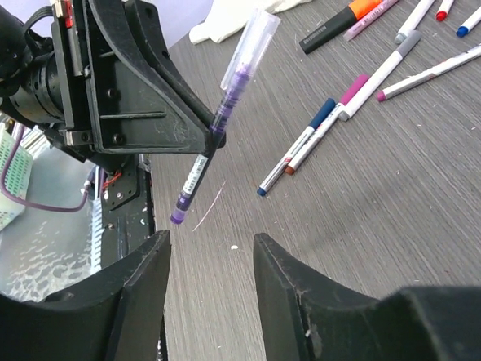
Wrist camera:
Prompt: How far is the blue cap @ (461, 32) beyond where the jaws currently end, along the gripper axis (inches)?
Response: 9.9 inches.

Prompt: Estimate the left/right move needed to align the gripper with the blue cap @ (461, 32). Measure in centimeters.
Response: Right by 25.0 centimeters.

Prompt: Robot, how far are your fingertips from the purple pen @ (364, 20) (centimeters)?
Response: 39.3 centimeters.

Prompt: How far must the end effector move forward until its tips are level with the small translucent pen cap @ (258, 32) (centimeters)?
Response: 8.1 centimeters.

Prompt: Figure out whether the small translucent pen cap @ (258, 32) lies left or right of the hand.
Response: Right.

